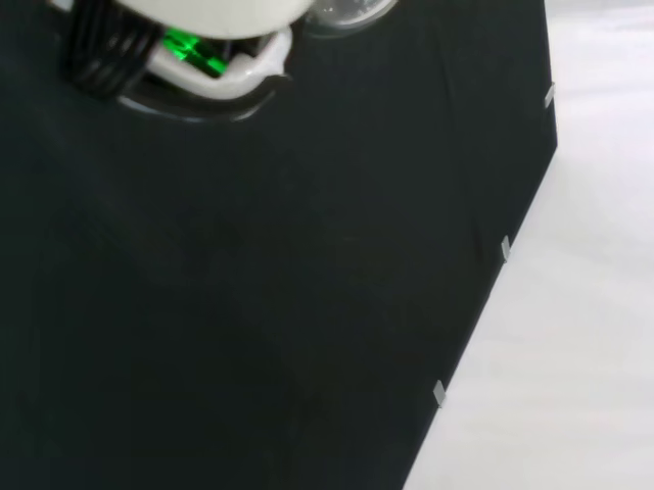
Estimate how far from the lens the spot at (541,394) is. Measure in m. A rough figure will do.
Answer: 0.76 m
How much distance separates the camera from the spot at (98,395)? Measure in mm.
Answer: 375 mm
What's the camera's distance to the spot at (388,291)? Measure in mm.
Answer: 659 mm
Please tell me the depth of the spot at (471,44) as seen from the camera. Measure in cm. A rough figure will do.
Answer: 73 cm
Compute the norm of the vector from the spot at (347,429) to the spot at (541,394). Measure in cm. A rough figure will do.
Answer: 27 cm
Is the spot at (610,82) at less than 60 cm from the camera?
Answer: Nope
